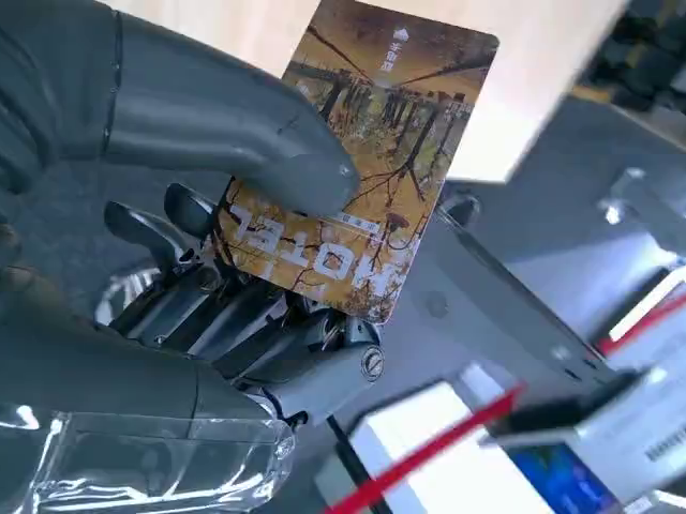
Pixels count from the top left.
Prompt: How far is the spot at pixel (457, 473) located from the spot at pixel (468, 265), in feet? Just the number.
Response: 7.3

Prompt: What is the distance between the camera and the spot at pixel (452, 408), in feet? Just the number.
Response: 11.3

Prompt: Depth difference? the spot at pixel (457, 473) vs. the spot at pixel (281, 42). Give it in feet. Just the number.
Response: 9.1

Prompt: Let me know the depth of the spot at pixel (248, 43). Give it in feet. Just the number.
Response: 1.0

Prompt: What's the camera depth reading for the spot at pixel (592, 405), in feet? Just the number.
Response: 3.6

Prompt: Check whether the distance from the camera to the spot at pixel (457, 276) exceeds 6 feet.
Response: Nope

Prompt: Tell me the distance between the camera and the spot at pixel (468, 265). Give it in feet. Just the number.
Response: 4.8

Prompt: Any idea how far the spot at pixel (281, 42) is from the spot at pixel (452, 408), in feet? Just the number.
Response: 11.4

